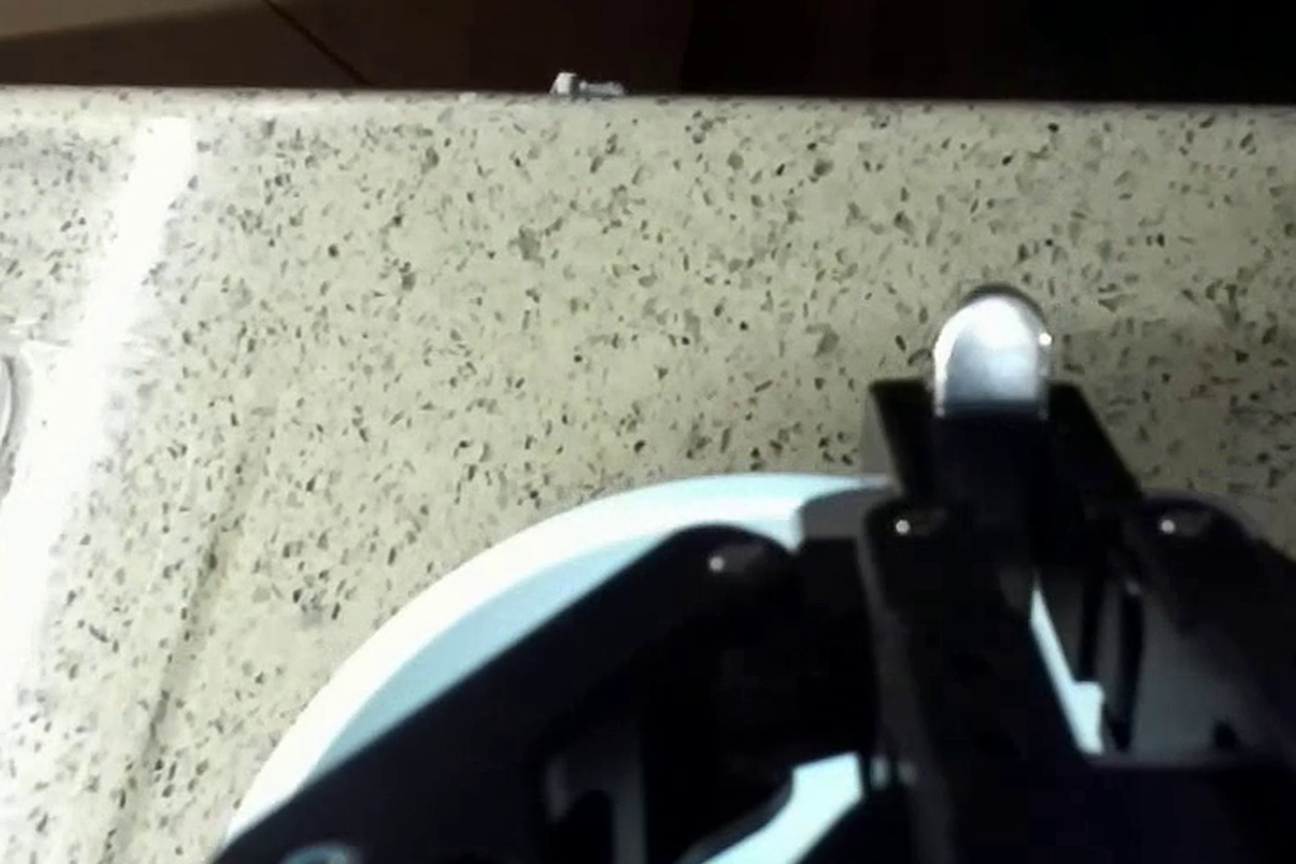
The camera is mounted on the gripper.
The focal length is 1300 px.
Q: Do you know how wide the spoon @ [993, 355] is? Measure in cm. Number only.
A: 1.4
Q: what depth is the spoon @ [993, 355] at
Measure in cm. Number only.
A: 15.7
